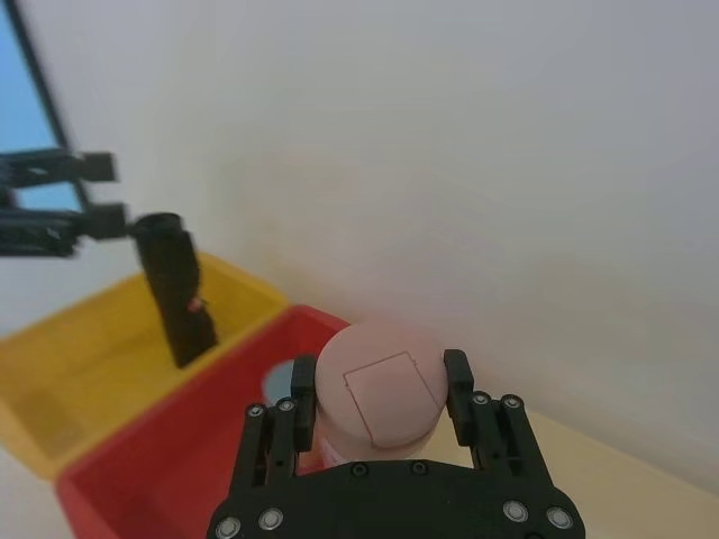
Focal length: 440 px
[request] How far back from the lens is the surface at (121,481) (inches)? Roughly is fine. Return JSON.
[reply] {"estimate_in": 12}
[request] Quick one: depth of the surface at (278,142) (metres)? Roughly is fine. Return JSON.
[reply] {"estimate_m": 0.46}
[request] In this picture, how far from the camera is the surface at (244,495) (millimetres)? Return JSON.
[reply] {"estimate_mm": 106}
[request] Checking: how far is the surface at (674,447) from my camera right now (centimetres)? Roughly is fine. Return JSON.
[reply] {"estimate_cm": 32}
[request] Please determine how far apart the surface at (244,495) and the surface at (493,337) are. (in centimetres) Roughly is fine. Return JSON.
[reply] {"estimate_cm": 32}
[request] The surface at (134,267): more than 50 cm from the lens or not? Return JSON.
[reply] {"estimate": true}
